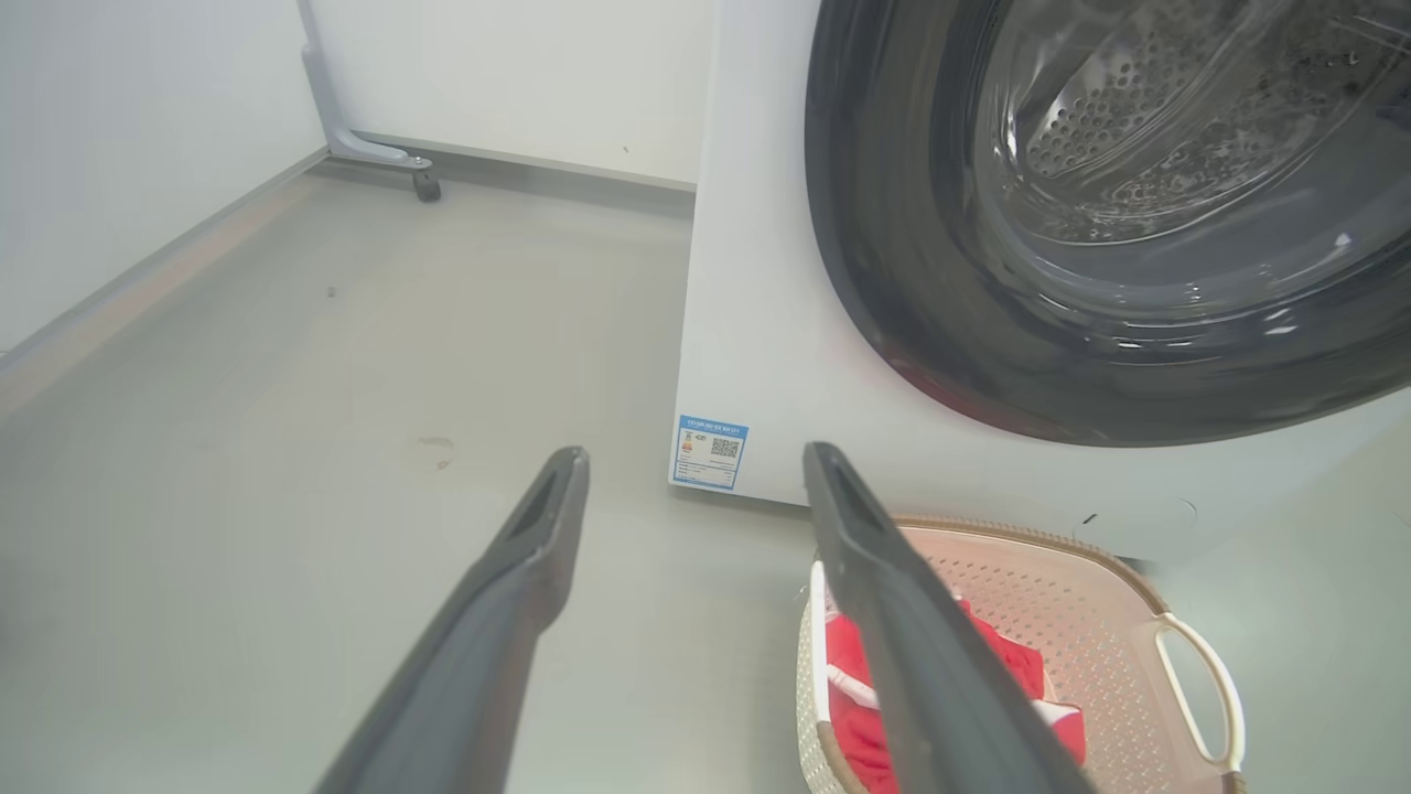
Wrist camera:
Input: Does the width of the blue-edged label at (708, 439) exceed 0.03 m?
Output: Yes
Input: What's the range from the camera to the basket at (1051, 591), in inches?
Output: Roughly 19.4 in
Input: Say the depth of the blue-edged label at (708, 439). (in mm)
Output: Roughly 535 mm
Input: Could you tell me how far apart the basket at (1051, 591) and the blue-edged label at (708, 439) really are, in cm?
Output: Roughly 35.1 cm
